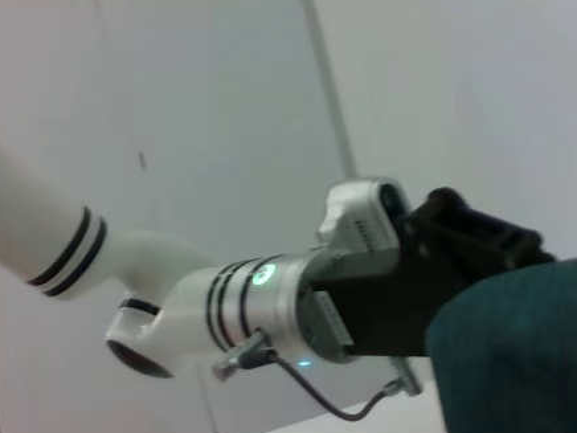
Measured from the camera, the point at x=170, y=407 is 5 feet away.
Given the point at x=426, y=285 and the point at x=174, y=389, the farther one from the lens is the point at x=174, y=389.
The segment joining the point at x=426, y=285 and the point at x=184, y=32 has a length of 4 feet.
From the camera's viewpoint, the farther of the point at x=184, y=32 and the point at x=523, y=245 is the point at x=184, y=32.
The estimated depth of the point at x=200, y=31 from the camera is 5 feet.
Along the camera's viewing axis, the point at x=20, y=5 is 5 feet out.
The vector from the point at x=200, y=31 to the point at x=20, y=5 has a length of 1 foot.
